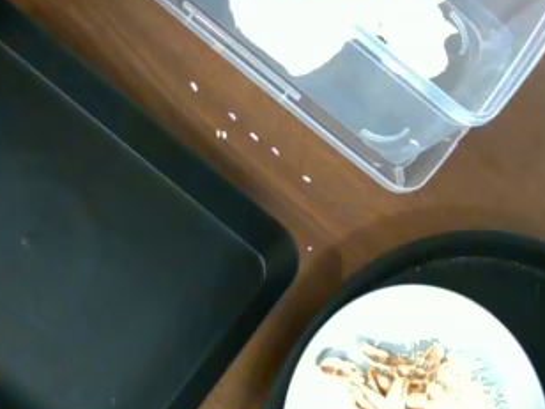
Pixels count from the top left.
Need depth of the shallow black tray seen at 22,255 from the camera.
33.4 centimeters.
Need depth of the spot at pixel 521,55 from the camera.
35.2 centimeters.
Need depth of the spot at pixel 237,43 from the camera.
41.0 centimeters.
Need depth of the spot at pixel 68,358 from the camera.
32.3 centimeters.
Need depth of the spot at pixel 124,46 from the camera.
39.3 centimeters.
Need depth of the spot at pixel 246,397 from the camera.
34.4 centimeters.
